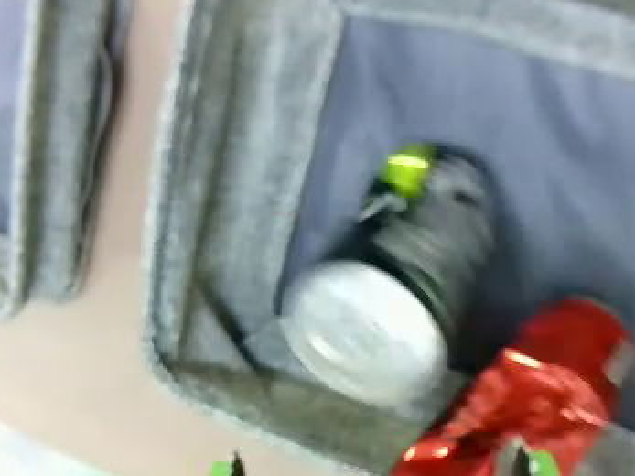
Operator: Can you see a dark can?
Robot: Yes.
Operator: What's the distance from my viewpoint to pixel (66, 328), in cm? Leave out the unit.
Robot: 40.9
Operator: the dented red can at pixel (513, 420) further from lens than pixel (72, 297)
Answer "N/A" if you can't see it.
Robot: No.
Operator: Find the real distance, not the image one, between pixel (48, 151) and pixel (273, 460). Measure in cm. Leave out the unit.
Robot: 21.4
